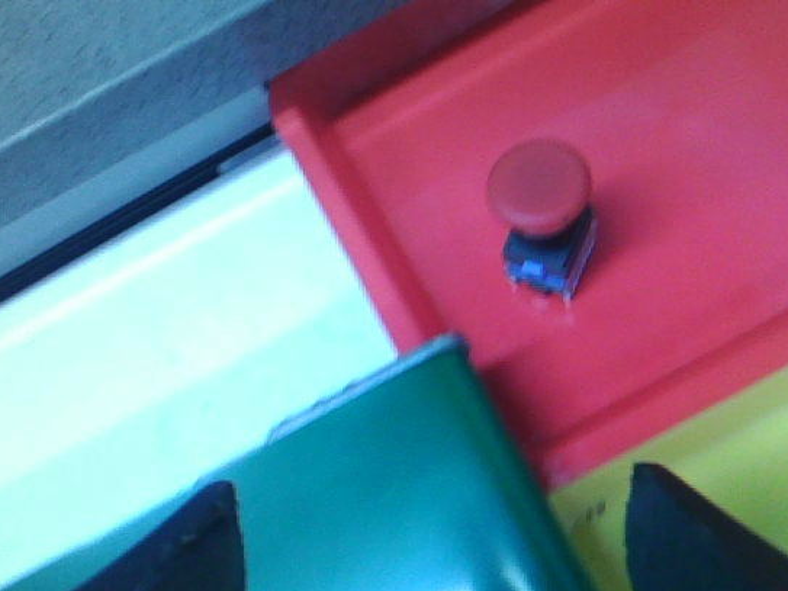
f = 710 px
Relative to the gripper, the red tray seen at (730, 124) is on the right.
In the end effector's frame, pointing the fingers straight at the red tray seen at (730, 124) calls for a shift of 13.6 centimeters to the right and 4.4 centimeters up.
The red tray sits 33.3 centimeters from the camera.
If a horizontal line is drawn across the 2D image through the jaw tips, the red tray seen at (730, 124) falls above it.
